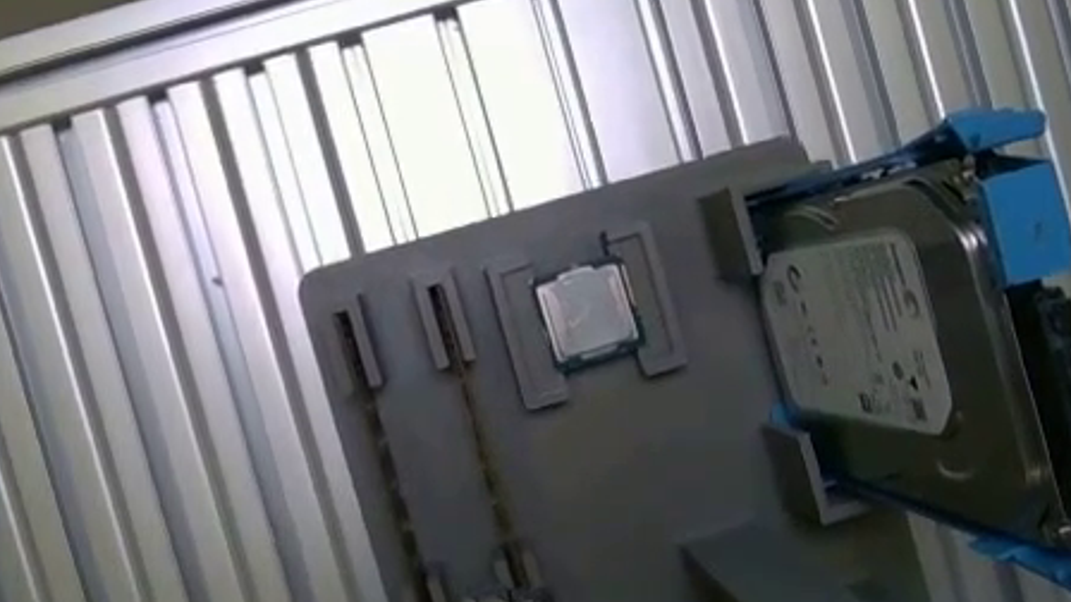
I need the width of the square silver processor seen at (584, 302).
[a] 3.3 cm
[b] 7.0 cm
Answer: a
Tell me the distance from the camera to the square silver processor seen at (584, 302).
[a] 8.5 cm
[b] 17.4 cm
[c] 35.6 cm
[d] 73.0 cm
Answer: c
